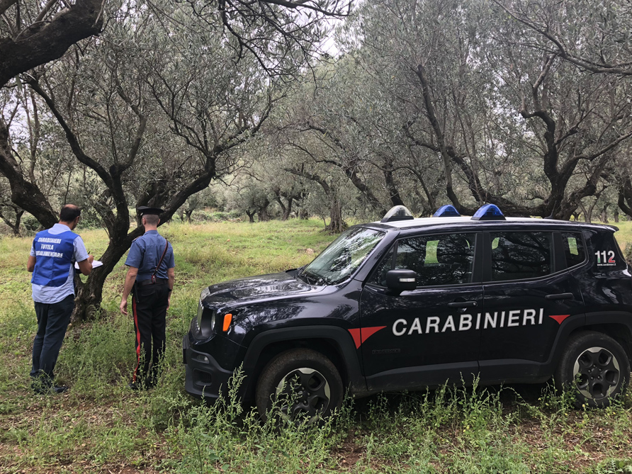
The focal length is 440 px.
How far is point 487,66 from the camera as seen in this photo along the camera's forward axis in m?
9.20

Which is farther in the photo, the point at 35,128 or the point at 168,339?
the point at 35,128

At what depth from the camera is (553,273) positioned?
438 centimetres

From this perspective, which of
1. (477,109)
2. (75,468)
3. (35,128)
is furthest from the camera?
(477,109)

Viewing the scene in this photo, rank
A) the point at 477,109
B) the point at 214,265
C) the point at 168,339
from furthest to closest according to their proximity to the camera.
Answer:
the point at 214,265 > the point at 477,109 > the point at 168,339

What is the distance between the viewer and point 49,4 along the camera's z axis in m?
5.60

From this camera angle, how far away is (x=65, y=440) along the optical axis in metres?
3.57

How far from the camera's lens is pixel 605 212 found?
34368mm

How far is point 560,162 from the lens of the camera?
1045 cm

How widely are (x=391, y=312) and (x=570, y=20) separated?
6230 millimetres

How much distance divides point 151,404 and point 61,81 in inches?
238

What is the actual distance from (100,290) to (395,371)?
5651 mm

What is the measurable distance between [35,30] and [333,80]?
26.9 feet

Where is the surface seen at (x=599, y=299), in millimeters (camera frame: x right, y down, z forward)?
(2812, 618, 4370)

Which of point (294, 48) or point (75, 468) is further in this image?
point (294, 48)

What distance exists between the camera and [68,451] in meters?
3.49

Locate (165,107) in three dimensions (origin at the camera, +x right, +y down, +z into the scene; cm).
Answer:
(-263, -227, 766)

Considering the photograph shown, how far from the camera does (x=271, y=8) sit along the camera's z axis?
254 inches

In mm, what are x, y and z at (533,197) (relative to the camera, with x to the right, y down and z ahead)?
(6209, -1131, 12557)

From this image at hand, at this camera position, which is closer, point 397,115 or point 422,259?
point 422,259

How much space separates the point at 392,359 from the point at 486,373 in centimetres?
93

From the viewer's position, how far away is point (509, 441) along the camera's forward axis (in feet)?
11.4

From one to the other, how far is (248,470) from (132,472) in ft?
3.15
